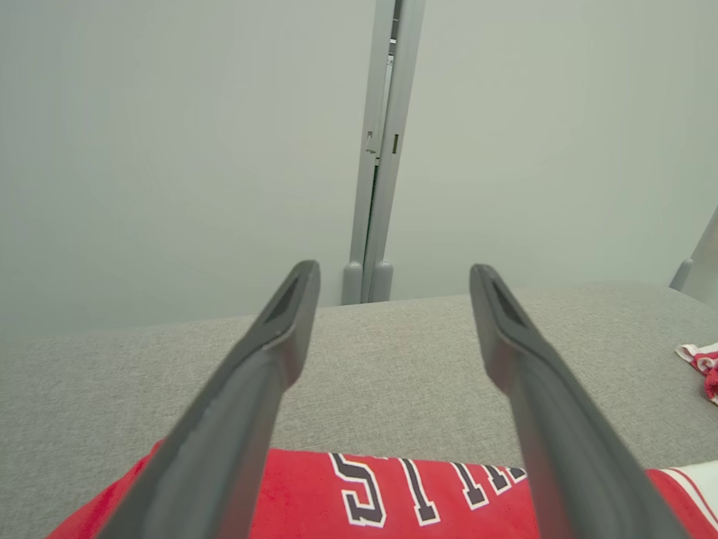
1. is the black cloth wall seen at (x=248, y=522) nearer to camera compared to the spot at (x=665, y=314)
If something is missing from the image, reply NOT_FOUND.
NOT_FOUND
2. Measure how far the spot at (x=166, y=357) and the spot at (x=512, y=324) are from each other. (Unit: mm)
The spot at (x=166, y=357) and the spot at (x=512, y=324) are 319 mm apart.
